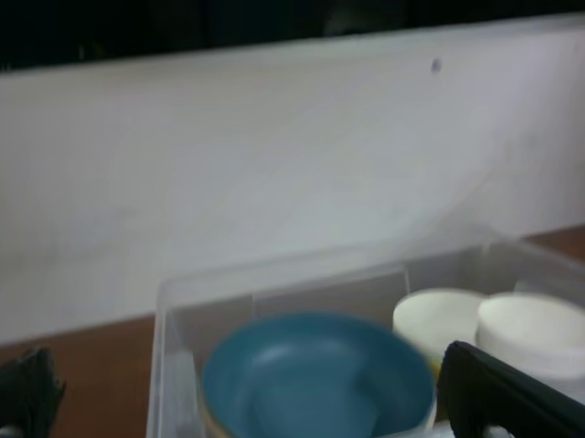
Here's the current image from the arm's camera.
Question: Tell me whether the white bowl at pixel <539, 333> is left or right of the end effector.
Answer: right

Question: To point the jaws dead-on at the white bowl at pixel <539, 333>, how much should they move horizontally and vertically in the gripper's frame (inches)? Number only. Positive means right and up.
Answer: [+8.2, -5.0]

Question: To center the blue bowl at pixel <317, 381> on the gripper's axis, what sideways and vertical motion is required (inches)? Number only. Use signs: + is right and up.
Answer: [+2.6, -10.0]

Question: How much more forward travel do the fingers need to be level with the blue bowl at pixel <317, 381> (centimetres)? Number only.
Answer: 22.8

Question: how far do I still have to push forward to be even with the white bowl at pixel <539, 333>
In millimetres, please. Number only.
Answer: 154

